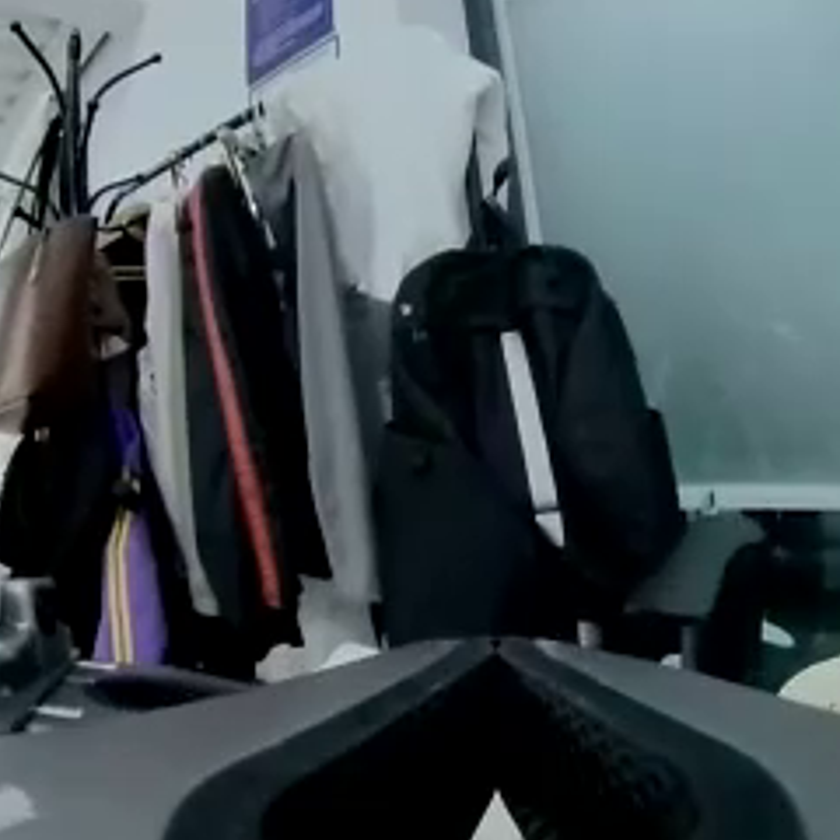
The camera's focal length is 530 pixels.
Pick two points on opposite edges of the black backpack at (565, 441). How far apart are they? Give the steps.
Physical size ~ 29.0 cm
Endpoints: (381, 445), (665, 439)
Size in pixels = sqrt((665 - 381)**2 + (445 - 439)**2) = 284 px
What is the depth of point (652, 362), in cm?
108.2
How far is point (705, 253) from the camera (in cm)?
100.1
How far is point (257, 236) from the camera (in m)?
0.74
